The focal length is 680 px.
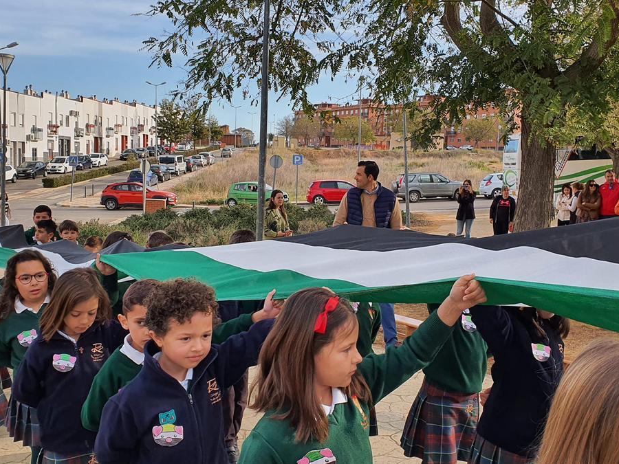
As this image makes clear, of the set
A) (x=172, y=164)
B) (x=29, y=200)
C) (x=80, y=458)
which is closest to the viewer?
(x=80, y=458)

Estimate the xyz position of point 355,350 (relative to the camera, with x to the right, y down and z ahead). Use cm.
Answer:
(15, 39, 226)

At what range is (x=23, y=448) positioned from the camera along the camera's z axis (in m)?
5.00

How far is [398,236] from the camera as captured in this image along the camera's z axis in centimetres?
421

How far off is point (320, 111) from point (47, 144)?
62.7m

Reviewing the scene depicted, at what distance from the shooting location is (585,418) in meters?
1.38

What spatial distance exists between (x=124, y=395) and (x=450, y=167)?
52720 mm

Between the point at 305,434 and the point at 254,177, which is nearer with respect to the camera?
the point at 305,434

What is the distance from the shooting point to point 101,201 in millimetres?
31514

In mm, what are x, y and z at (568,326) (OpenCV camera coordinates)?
(1256, 457, 3305)

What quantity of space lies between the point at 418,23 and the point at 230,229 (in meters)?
8.09

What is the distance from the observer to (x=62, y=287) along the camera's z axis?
3.49 metres

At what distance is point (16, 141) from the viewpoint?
58.8 meters

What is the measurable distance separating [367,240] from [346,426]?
2.01m

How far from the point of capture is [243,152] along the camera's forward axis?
2475 inches

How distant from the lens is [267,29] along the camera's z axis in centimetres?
789

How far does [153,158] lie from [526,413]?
5863 cm

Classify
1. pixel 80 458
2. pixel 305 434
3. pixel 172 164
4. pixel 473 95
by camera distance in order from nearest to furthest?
1. pixel 305 434
2. pixel 80 458
3. pixel 473 95
4. pixel 172 164

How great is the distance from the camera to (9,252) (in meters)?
6.05

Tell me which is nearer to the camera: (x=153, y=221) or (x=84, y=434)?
(x=84, y=434)

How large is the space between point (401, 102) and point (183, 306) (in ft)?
21.9

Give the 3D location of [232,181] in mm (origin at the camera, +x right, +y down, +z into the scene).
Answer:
(-4686, -3111, 41702)

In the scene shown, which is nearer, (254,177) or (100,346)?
(100,346)
